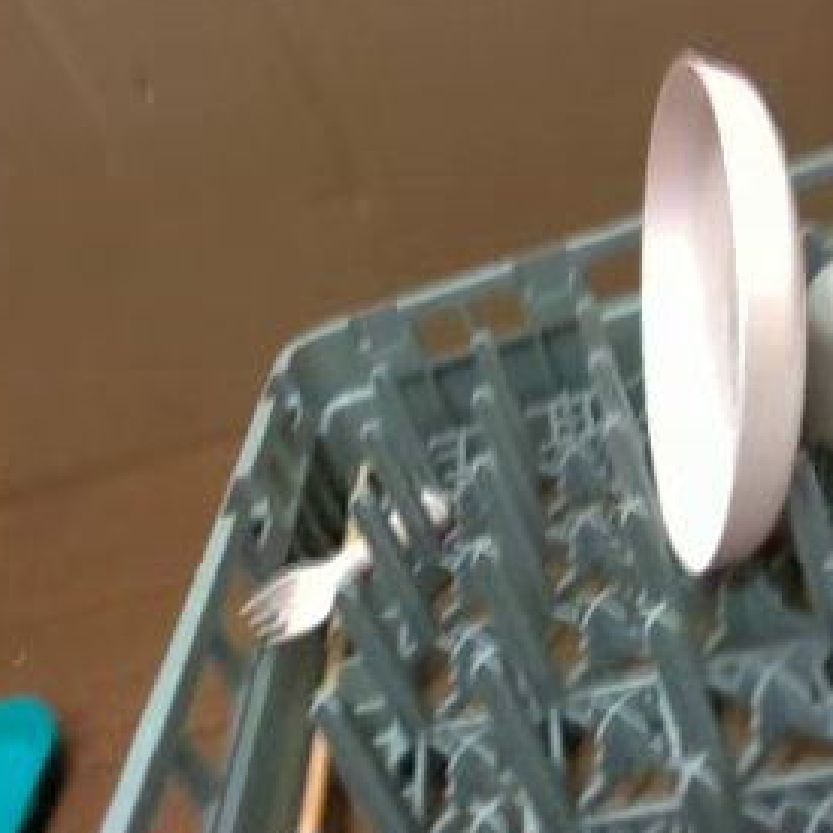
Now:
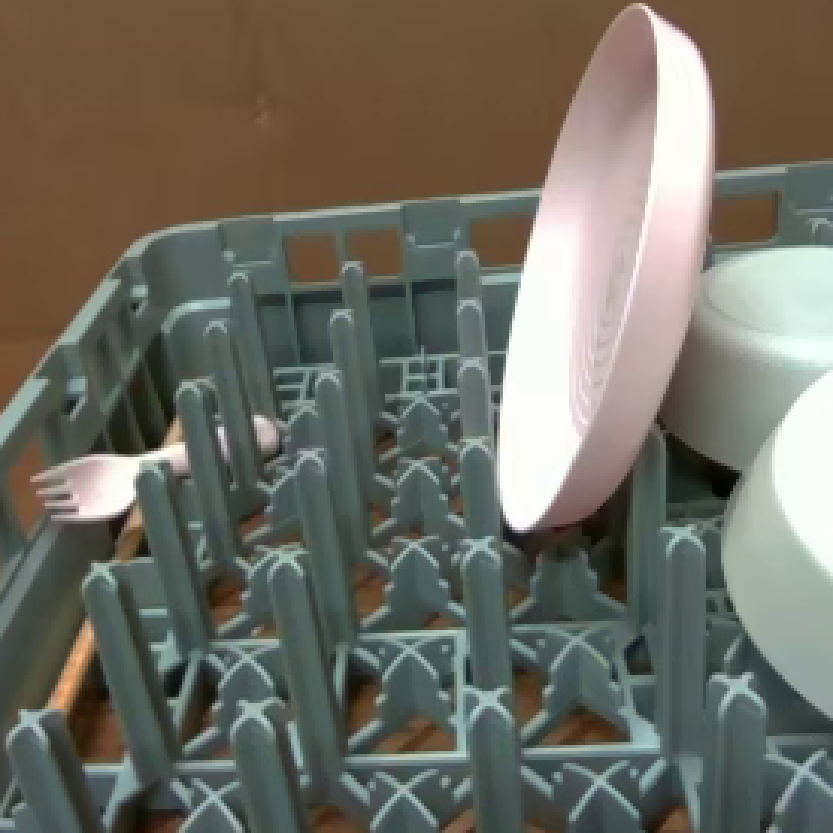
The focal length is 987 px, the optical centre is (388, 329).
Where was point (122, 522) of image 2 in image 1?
[326, 628]
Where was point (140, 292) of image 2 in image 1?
[293, 402]
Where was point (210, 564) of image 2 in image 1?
[414, 650]
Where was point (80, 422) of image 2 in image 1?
[270, 543]
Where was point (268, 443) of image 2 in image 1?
[440, 519]
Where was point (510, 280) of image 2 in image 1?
[631, 312]
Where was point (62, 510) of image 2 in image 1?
[272, 633]
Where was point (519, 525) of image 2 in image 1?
[691, 569]
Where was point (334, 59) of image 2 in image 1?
[416, 136]
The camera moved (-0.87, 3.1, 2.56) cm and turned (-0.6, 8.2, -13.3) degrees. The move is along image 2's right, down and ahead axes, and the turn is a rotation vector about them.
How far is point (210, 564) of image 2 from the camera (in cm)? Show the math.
Same point in image 1: (414, 650)
Lens distortion: small
With the camera's turn undone = (414, 650) rotated by (0.6, -8.2, 13.3) degrees = (199, 623)
Parallax in y = 623 - 564 = 59 px
Pixels from centre = 623 - 329 = 294 px
Depth = (focal length · move down - pixels from centre · move ahead) / parallax = (987 · 3.1 - 294 · 2.56) / 59 = (3059.7 - 752.64) / 59 = 2307.06 / 59 = 39.1 cm
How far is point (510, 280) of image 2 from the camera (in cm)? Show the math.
Same point in image 1: (631, 312)
Lens distortion: small
With the camera's turn undone = (631, 312) rotated by (0.6, -8.2, 13.3) degrees = (485, 341)
Parallax in y = 341 - 280 = 61 px
Pixels from centre = 341 - 329 = 12 px
Depth = (focal length · move down - pixels from centre · move ahead) / parallax = (987 · 3.1 - 12 · 2.56) / 61 = (3059.7 - 30.72) / 61 = 3028.98 / 61 = 49.7 cm
